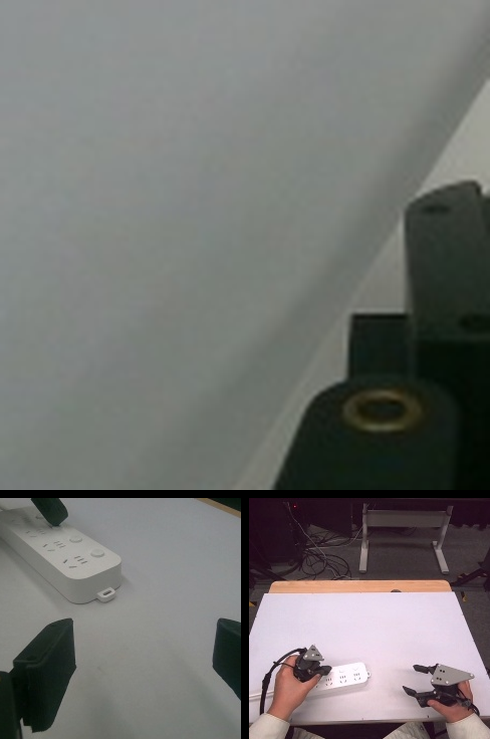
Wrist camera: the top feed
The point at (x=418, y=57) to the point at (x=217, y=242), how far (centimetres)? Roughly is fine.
5
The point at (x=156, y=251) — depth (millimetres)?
156
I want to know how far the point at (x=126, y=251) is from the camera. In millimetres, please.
157
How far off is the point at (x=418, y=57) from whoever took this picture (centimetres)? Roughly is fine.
16
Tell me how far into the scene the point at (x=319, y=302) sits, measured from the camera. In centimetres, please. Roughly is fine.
15
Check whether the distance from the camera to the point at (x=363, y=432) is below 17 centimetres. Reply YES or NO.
YES
